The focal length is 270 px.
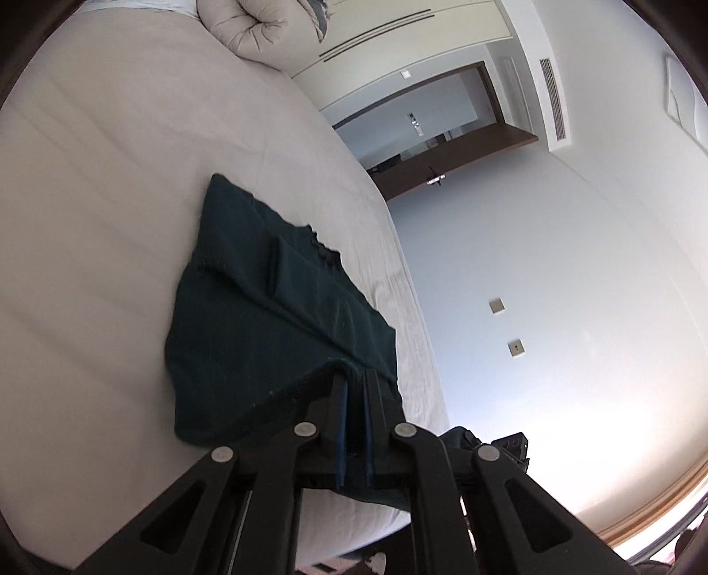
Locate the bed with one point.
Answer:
(111,177)

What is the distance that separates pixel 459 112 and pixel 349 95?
2099mm

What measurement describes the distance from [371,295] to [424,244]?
5.708ft

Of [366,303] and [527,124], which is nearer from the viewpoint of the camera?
[366,303]

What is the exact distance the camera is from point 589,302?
4.452 feet

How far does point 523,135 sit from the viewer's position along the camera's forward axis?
1.96 m

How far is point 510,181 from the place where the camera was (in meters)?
2.04

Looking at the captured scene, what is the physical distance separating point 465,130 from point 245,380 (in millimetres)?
4556

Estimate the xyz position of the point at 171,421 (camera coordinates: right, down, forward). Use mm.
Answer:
(-137, 86, 157)

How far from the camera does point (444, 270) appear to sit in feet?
6.77

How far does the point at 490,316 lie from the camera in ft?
5.72

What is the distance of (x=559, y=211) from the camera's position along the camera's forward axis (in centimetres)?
169.3

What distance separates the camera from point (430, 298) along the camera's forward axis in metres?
2.03

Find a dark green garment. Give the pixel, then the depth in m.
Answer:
[266,310], 0.303 m

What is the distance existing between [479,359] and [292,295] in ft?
5.44

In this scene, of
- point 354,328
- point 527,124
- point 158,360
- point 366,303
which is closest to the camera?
point 158,360

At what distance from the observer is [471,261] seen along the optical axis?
1.98 m

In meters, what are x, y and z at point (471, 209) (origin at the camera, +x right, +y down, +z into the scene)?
(1.028, -0.850, 2.134)

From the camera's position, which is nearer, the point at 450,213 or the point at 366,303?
the point at 366,303
